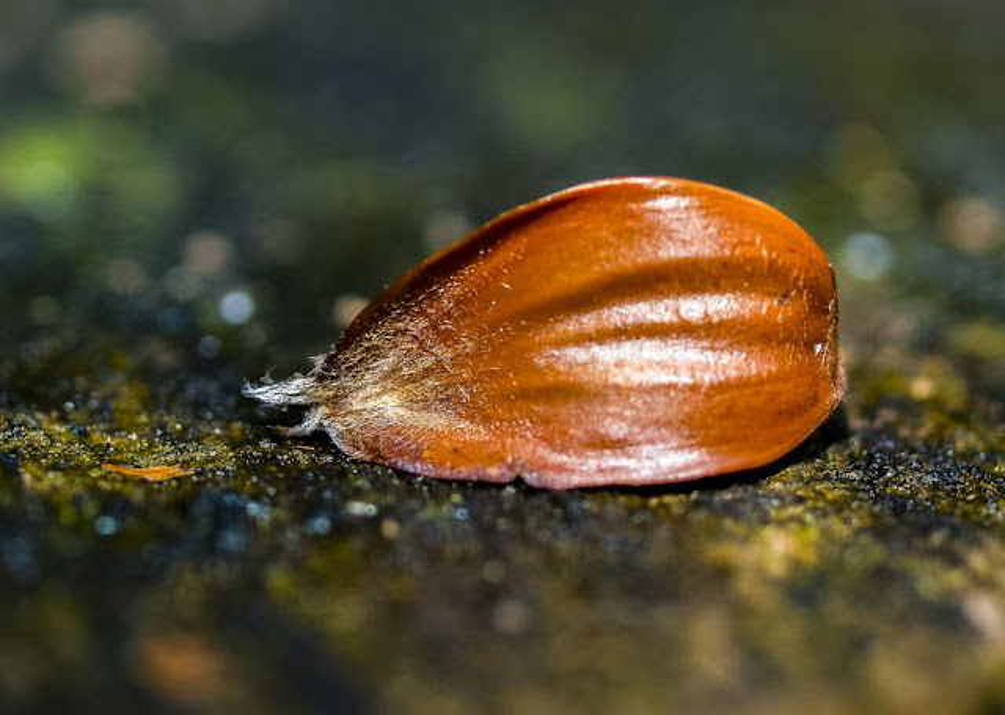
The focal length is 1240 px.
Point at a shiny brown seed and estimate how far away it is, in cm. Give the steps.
Position in the image: (591, 343)
Endpoints: (252, 395), (836, 305)
Span in pixels = sqrt((836 - 252)^2 + (395 - 305)^2) = 591 px
Actual span ≈ 1.6 cm
Distance = focal length * actual span / span in pixels = 1240 * 1.6 / 591 = 3.4 cm
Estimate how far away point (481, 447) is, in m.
0.033
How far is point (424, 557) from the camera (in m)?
0.031
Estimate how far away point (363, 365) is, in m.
0.035
